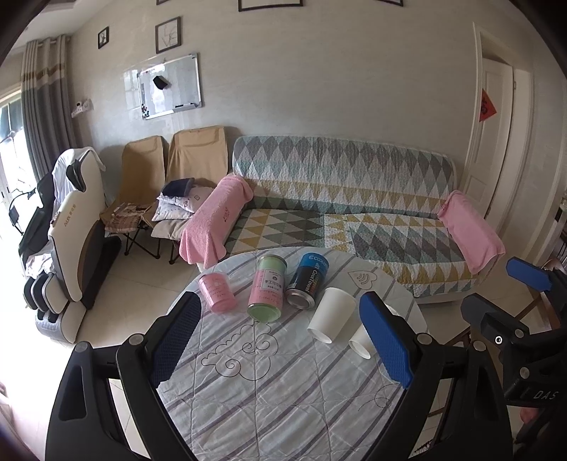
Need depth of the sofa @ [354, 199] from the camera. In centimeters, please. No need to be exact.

135 centimeters

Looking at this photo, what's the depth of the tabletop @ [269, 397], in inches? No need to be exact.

11 inches

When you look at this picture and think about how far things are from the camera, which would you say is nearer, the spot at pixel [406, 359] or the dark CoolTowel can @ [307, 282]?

the spot at pixel [406, 359]

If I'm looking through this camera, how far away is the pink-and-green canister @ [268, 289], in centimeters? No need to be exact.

41 centimeters

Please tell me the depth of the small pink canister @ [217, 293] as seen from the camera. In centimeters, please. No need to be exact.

41 centimeters

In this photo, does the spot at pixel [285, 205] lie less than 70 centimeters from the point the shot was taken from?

no

